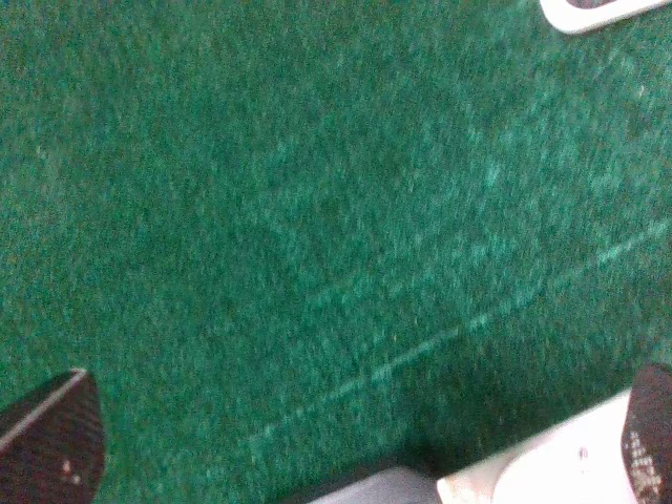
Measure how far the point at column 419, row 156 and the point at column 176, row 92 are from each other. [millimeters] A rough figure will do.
124 mm
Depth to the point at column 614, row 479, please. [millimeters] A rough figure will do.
303 mm
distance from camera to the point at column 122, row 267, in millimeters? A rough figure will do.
314 mm
